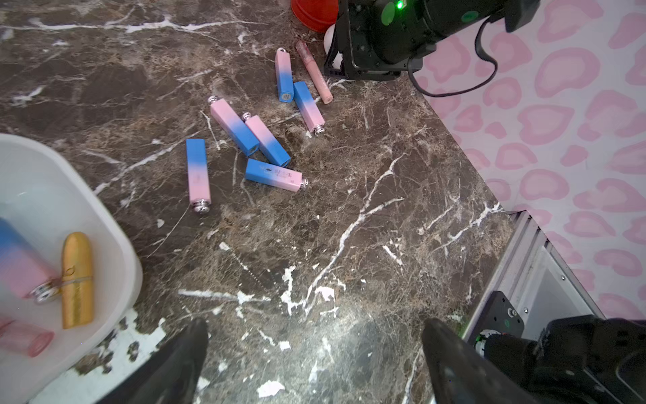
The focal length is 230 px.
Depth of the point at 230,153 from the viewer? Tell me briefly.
Maybe 28.7 cm.

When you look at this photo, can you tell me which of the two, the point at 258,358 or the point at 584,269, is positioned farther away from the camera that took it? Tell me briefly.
the point at 584,269

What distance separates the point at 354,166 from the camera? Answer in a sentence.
I'd estimate 35.4 cm.

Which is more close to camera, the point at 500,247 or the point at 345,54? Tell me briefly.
Closer: the point at 345,54

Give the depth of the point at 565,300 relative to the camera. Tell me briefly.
Maybe 44.8 cm.

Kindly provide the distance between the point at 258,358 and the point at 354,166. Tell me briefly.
Roughly 26.5 cm.

